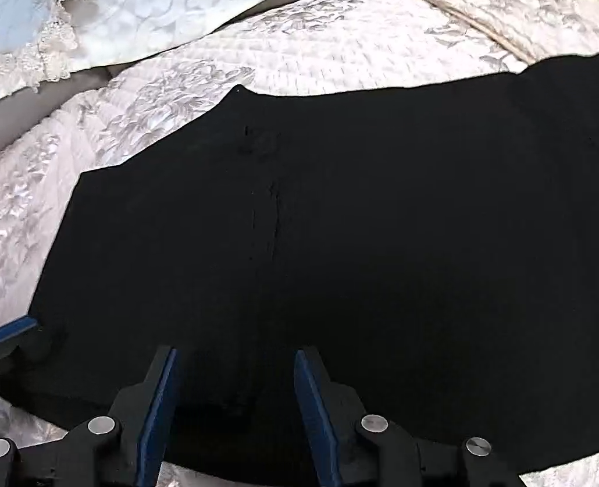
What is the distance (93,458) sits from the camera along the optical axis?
0.180 feet

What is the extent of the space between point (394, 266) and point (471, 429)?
6.6cm

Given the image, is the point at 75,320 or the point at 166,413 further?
the point at 75,320

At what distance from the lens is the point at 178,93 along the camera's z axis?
0.344 metres

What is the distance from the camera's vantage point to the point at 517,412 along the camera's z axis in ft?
0.290

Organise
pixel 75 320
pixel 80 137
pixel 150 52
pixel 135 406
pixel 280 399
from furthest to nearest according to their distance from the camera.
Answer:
1. pixel 150 52
2. pixel 80 137
3. pixel 75 320
4. pixel 280 399
5. pixel 135 406

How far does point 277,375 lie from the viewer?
124 millimetres

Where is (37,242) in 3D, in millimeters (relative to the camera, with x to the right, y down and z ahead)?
(-234, -4, 260)

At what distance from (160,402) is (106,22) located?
0.636 metres

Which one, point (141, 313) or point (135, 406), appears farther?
point (141, 313)

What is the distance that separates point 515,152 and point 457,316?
8.3 centimetres

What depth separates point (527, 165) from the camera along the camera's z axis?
132 mm

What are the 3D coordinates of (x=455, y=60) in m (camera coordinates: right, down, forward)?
(0.122, -0.135, 0.226)

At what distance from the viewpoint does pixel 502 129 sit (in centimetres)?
14.8

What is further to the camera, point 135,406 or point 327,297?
point 327,297

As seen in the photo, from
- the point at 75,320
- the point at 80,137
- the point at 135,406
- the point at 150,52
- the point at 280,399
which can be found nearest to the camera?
the point at 135,406

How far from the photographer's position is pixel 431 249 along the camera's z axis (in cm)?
13.1

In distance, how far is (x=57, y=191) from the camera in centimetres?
31.8

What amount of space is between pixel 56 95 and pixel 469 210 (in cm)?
74.3

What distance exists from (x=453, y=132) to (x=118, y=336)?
192mm

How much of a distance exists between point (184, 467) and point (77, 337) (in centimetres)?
9.7

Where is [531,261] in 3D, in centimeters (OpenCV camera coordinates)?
(8.6, 0.5, 11.2)

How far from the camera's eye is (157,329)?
0.492 feet
